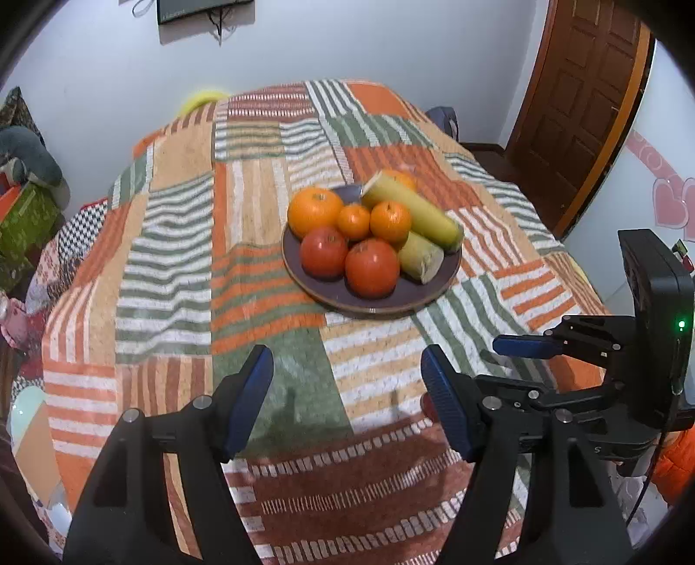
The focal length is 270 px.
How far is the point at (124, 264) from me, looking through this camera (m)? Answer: Measured from the camera, the point at (124, 264) is 0.235 m away.
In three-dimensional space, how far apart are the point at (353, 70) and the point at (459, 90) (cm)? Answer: Between the point at (353, 70) and the point at (459, 90), the distance is 75.4 cm.
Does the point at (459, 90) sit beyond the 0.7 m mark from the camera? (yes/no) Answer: Yes.
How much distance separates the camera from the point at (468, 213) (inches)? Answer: Seen from the camera, the point at (468, 213) lies at a depth of 13.1 in.
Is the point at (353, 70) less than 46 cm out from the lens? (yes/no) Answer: No.
